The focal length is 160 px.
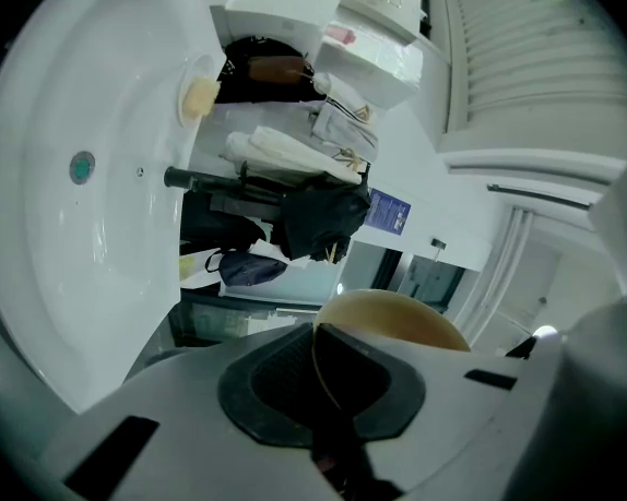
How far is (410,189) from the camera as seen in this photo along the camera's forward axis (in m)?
1.277

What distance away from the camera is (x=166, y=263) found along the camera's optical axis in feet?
1.078

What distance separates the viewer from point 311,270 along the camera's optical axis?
5.695 feet

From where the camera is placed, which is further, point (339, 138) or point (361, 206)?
point (361, 206)

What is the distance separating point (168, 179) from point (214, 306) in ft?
5.354

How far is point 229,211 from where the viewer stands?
704 mm

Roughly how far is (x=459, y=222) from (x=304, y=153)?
6.629ft

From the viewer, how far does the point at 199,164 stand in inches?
34.23

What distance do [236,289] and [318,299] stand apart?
0.918 m

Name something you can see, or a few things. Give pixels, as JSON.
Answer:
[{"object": "bowl", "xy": [397, 315]}]

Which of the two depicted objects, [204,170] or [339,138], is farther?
[204,170]

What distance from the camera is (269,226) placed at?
37.23 inches

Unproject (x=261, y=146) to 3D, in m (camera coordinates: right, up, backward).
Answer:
(-0.220, 0.439, -0.608)

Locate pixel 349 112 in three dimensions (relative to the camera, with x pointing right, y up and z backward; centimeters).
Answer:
(18.9, 72.7, -70.4)

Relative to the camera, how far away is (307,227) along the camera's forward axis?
76.1 centimetres

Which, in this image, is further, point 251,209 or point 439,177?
point 439,177

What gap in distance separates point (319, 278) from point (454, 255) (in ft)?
5.925

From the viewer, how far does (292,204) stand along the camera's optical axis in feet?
2.262
